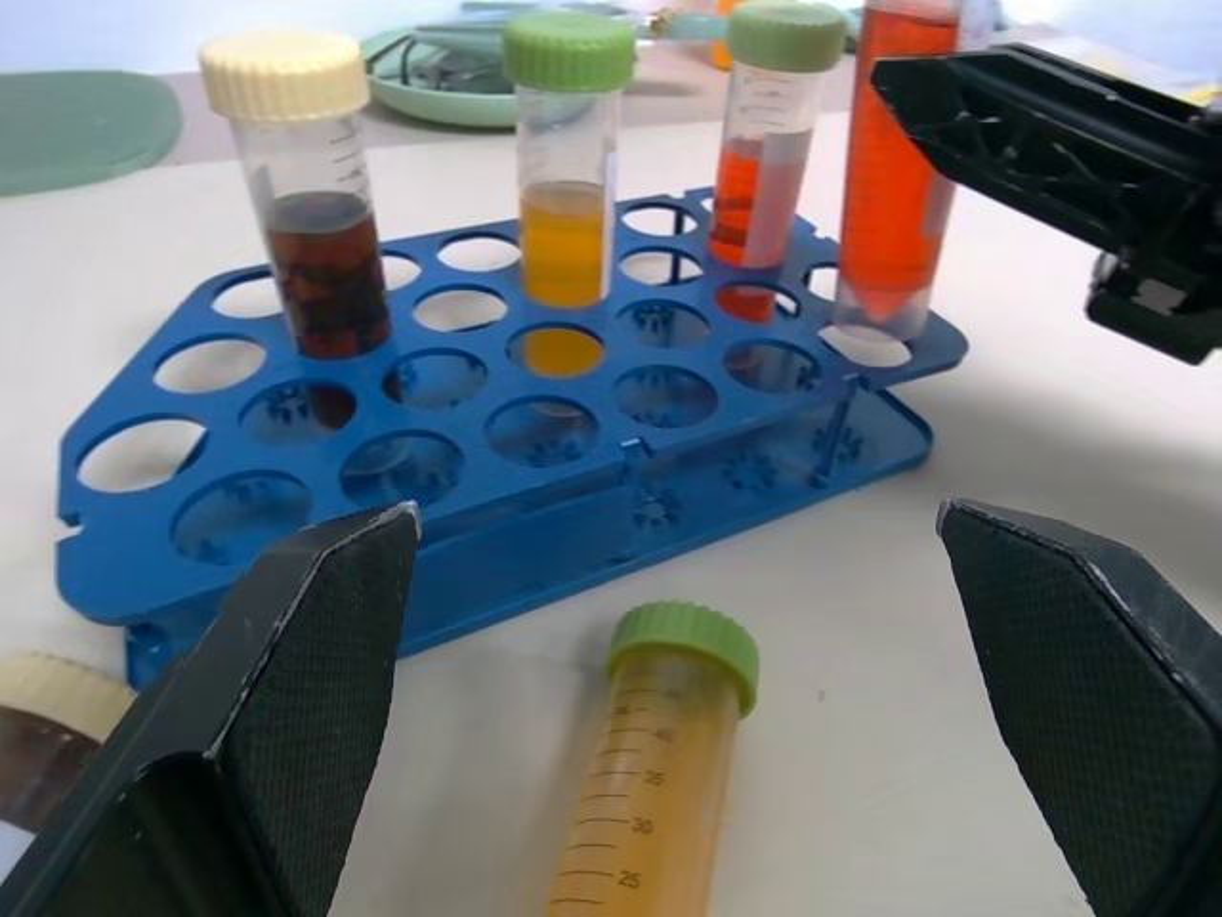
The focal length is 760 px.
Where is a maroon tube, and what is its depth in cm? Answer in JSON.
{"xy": [316, 228], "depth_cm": 18.3}
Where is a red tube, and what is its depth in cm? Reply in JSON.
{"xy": [772, 148], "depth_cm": 22.9}
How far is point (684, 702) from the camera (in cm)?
15.3
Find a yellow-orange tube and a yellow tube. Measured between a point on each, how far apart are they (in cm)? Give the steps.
Yellow-orange tube: at (652, 776), depth ≈ 14.1 cm
Yellow tube: at (569, 199), depth ≈ 21.0 cm
Gap across the image ≈ 13.3 cm
Depth gap = 21.0 - 14.1 = 6.9 cm
Straight-line distance = √(gap across the image² + depth gap²) = √(13.3² + 6.9²) = 15.0 cm
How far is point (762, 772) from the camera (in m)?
0.166
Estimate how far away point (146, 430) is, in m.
0.227
